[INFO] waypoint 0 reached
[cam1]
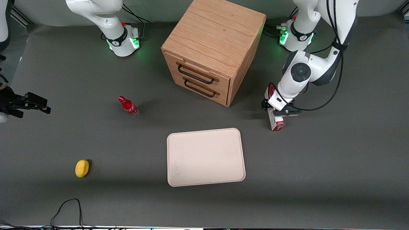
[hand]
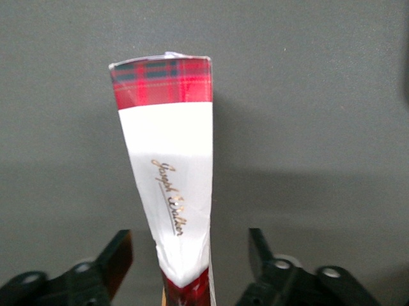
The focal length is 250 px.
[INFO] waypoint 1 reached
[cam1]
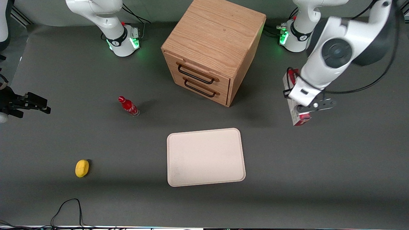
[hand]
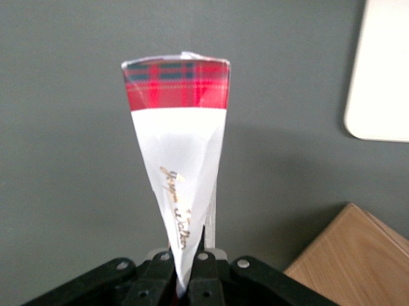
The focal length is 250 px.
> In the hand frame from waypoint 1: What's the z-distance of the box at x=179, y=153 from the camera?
10.4 cm.
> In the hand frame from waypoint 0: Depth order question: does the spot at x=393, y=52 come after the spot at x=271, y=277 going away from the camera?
Yes.
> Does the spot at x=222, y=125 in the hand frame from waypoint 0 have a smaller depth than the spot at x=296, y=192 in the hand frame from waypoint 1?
Yes.
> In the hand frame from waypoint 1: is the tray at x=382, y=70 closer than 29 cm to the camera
No.
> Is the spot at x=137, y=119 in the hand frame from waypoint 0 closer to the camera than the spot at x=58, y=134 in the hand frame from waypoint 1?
Yes.
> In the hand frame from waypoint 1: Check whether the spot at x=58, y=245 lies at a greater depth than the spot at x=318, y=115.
Yes.
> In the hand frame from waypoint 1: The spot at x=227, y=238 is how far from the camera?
49.3 cm.
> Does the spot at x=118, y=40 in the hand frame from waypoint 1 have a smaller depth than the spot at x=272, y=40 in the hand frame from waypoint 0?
No.
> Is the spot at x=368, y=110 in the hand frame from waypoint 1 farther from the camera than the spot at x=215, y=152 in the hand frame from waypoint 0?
Yes.
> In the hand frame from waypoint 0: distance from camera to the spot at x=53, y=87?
19.3 cm.
